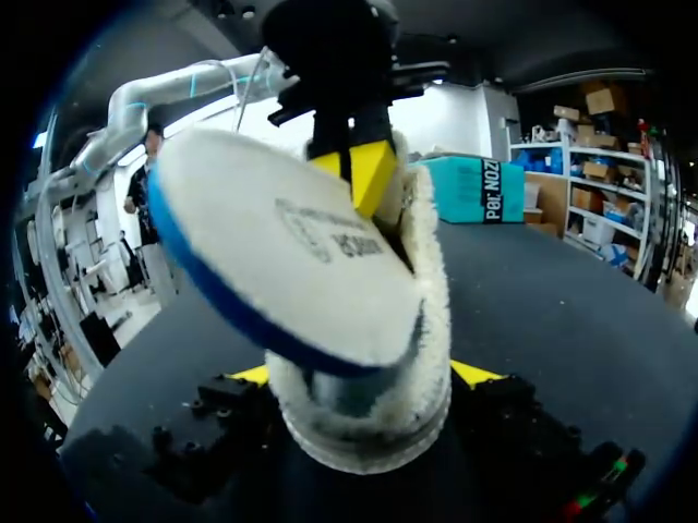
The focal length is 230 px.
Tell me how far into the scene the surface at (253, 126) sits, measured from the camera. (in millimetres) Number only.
2680
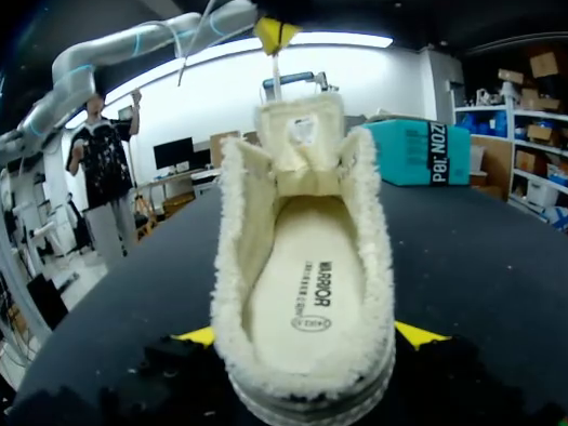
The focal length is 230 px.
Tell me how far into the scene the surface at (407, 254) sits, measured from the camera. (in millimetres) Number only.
177
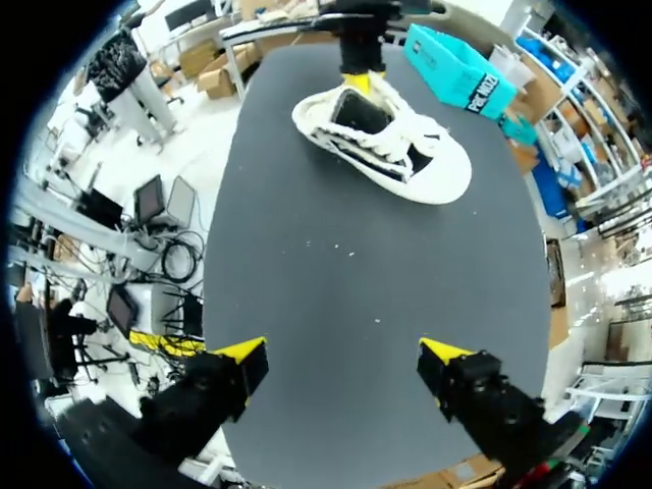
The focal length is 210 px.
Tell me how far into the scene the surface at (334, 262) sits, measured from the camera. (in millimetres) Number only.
288
